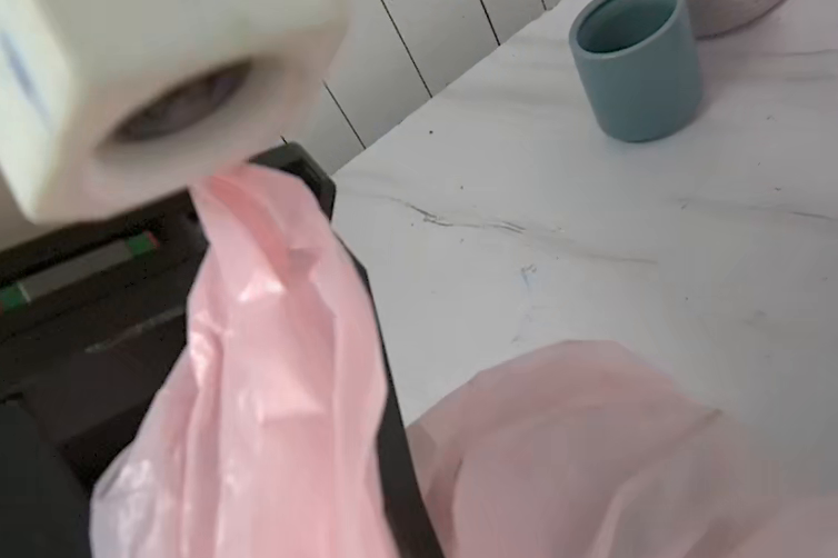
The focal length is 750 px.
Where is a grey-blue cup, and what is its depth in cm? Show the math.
Pixel: (652, 106)
Opposite edges: (580, 75), (695, 49)
Size in the image = sqrt((695 - 580)**2 + (75 - 49)**2) = 118 px
Real size ~ 7.3 cm
Distance = focal length * real size / size in the image = 750 * 7.3 / 118 = 46.4 cm
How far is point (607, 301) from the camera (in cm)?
45.9
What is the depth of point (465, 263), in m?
0.538
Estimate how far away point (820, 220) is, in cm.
42.0
